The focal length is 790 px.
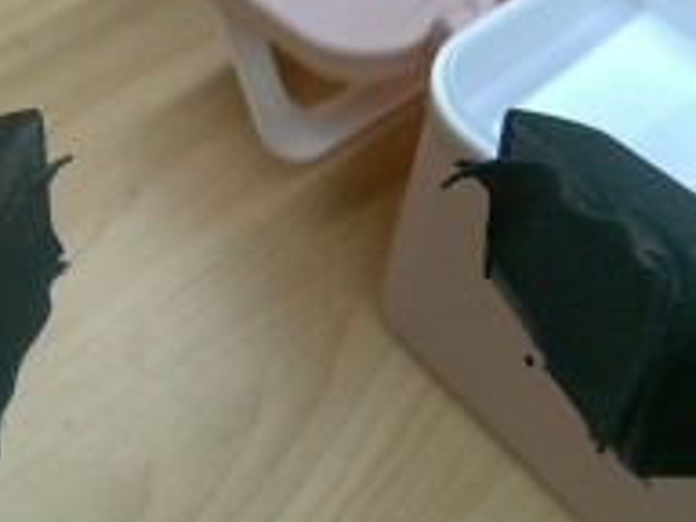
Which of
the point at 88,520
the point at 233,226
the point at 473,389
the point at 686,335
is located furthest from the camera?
the point at 233,226

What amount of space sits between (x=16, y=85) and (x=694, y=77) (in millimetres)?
287

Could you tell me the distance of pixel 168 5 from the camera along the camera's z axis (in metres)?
0.397

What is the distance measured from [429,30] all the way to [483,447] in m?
0.149

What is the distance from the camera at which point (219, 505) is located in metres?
0.276

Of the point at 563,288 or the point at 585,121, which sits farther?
the point at 585,121

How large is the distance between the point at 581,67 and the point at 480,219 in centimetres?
6.7

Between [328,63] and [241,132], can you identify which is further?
[241,132]

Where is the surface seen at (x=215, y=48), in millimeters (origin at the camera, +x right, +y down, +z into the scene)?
(-67, -107, 385)

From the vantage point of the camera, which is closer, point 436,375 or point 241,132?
point 436,375

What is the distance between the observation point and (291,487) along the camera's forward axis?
28.2 cm

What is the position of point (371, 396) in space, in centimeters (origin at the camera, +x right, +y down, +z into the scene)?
(0.7, 5.0, 30.3)

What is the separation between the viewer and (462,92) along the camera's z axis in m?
0.224

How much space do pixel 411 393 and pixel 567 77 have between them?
0.127 m

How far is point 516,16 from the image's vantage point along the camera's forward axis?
23.1 centimetres

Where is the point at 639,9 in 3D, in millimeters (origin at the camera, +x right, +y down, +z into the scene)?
(94, -83, 268)

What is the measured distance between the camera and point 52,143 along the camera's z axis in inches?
13.58

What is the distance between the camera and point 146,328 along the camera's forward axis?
0.305 metres

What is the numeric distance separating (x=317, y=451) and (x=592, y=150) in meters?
0.211

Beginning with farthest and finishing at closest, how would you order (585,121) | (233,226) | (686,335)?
1. (233,226)
2. (585,121)
3. (686,335)

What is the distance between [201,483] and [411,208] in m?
0.121

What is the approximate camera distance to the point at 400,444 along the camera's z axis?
0.969 feet

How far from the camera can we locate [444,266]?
25.5 cm
